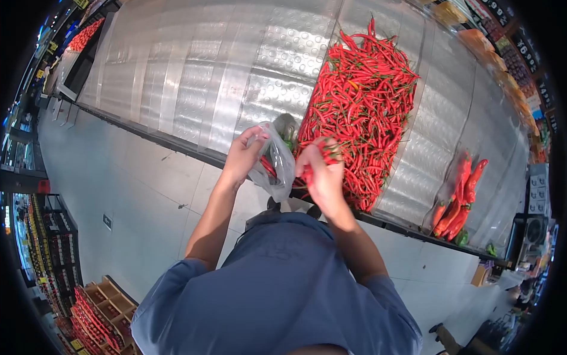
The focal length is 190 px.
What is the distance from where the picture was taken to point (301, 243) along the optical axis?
1.286 feet

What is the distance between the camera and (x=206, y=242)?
14.64 inches

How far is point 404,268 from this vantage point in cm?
164.3

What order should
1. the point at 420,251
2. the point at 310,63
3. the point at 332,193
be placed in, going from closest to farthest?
the point at 332,193
the point at 310,63
the point at 420,251

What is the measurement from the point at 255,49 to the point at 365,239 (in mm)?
654

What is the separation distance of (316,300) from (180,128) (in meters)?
0.784

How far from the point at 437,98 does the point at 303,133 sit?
51.9cm

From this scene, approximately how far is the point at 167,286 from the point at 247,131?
0.352 metres

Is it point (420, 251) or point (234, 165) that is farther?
point (420, 251)

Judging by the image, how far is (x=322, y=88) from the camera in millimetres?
496

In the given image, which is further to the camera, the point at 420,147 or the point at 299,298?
the point at 420,147

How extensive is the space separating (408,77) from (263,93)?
493 mm

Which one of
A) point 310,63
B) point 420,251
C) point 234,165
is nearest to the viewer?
point 234,165

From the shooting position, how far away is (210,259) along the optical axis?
1.245ft

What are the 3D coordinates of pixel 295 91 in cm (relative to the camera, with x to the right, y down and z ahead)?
(3.9, -28.3, 56.0)

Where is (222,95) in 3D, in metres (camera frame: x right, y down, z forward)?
(-0.219, -0.294, 0.591)

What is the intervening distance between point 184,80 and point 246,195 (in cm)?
120.5

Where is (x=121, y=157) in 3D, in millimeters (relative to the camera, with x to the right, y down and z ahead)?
(-1903, -237, 1529)

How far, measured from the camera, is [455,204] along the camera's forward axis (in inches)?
20.19

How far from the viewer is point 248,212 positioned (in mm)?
1578

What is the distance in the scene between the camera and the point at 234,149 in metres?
0.394

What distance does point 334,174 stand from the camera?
0.338 metres

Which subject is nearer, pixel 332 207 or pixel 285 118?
pixel 332 207
